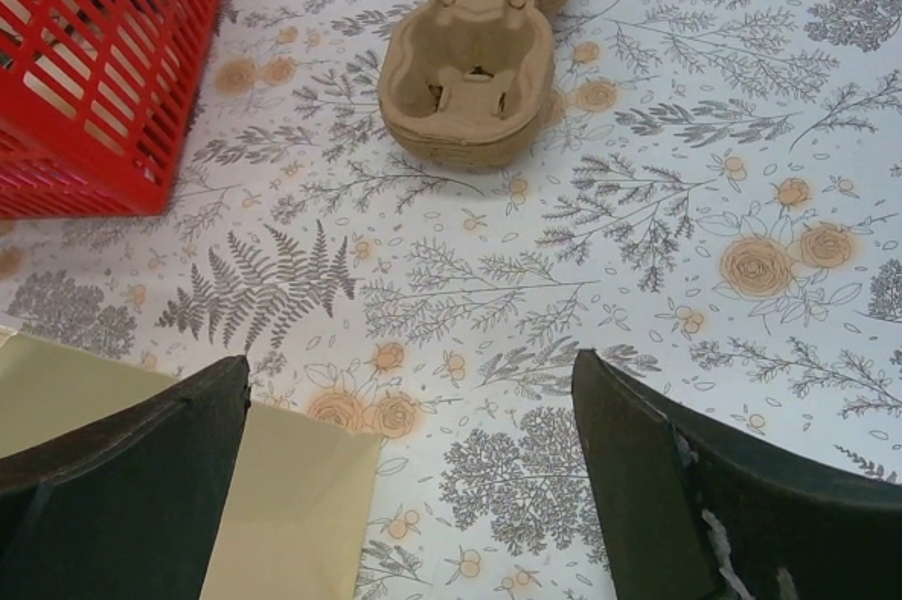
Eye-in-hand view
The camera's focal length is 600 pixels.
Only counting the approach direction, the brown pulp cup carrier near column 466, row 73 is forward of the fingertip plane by 30.2 cm.
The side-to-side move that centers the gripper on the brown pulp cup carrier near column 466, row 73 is 3.6 cm right.
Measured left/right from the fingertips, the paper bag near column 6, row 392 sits 9.2 cm left.
